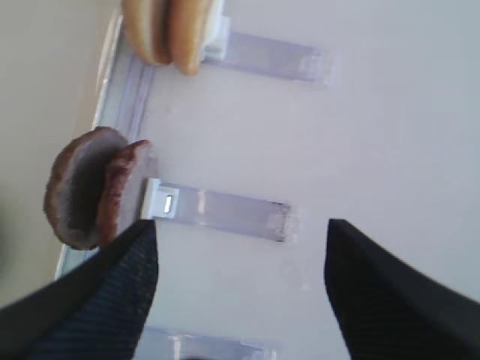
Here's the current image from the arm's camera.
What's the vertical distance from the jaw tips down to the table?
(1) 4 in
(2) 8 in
(2) 8 in
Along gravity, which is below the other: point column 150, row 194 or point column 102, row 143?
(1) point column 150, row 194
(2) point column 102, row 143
(1) point column 150, row 194
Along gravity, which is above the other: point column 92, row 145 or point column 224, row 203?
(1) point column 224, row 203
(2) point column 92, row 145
(2) point column 92, row 145
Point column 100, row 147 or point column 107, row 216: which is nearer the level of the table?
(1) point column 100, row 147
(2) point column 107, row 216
(1) point column 100, row 147
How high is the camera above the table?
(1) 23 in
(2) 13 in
(2) 13 in
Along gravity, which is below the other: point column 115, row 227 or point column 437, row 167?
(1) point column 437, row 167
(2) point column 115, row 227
(1) point column 437, row 167
